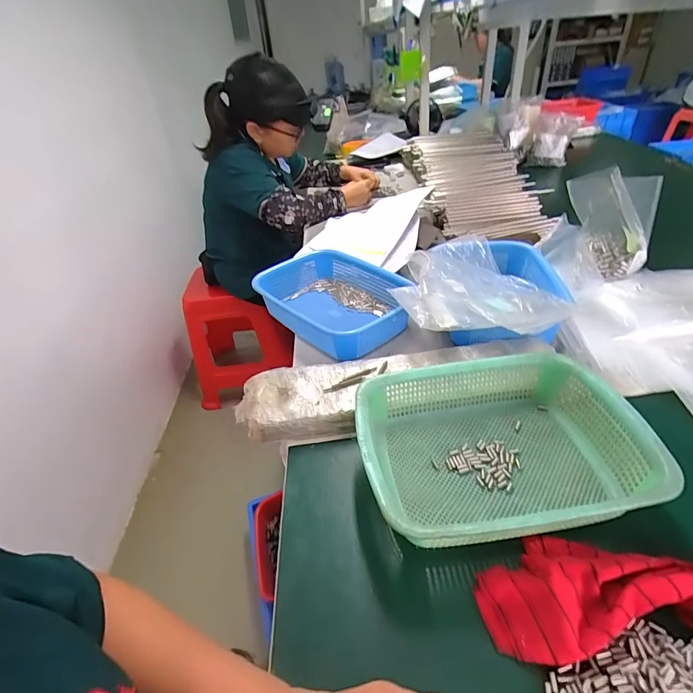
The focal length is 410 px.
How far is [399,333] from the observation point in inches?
27.65

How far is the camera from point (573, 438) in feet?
1.65

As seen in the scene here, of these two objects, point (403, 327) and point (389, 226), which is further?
point (389, 226)

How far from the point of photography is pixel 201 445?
1.43 meters

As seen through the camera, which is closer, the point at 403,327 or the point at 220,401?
the point at 403,327

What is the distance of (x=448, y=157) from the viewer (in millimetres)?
1130

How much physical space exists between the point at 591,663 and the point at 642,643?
0.159 feet

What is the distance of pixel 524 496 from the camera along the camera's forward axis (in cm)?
45.9

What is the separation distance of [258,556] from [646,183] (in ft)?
3.86

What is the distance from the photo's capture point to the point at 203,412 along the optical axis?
1613 millimetres

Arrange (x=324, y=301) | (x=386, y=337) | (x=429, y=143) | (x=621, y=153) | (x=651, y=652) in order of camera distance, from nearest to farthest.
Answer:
(x=651, y=652) → (x=386, y=337) → (x=324, y=301) → (x=429, y=143) → (x=621, y=153)

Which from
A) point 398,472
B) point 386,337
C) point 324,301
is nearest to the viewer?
point 398,472

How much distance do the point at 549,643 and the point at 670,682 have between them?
85 mm

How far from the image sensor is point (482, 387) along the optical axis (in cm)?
53.9

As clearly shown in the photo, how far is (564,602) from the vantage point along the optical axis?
1.144ft

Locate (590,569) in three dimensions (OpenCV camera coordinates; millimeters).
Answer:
(220, 201, 365)

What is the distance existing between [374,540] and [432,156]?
3.504 ft

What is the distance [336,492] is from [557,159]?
138.0cm

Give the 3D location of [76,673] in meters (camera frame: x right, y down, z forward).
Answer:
(-0.135, 0.164, 0.203)

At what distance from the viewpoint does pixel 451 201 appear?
1033 mm

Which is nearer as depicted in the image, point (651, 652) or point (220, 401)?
point (651, 652)

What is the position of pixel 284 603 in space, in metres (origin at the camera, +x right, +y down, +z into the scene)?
(-0.059, 0.244, 0.386)

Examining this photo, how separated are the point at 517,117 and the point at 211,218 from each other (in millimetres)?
1063
